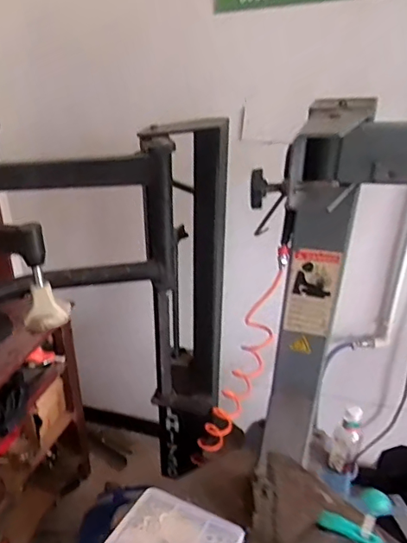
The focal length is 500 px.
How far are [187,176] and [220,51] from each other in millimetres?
519

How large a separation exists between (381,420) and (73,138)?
1623 millimetres

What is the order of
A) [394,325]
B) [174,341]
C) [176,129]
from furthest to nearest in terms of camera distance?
[394,325], [174,341], [176,129]

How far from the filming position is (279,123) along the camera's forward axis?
5.441 feet

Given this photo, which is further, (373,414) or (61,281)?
(373,414)

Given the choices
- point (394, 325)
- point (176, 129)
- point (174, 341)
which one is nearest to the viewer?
point (176, 129)

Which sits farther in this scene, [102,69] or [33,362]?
[102,69]

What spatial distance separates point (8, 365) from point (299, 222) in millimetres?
861

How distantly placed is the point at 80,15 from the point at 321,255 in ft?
4.050

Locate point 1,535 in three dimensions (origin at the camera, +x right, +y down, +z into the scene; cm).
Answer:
(-68.7, 90.5, 151.0)

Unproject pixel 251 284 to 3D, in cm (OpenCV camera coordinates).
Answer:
(13.7, 5.3, 163.7)

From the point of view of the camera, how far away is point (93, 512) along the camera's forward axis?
148.8cm

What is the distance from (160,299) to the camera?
132.0cm

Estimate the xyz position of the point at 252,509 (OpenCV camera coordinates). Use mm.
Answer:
(104, 501, 1016)

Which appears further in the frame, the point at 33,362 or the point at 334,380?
the point at 334,380

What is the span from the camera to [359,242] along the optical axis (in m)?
1.639

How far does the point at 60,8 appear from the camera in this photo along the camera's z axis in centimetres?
185.4

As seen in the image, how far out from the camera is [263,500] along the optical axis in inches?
40.38

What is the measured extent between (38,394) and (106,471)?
0.634 metres

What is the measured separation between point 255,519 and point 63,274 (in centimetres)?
70.6

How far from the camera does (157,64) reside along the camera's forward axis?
177.2 cm

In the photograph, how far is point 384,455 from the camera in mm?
2015

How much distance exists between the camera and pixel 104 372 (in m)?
2.146
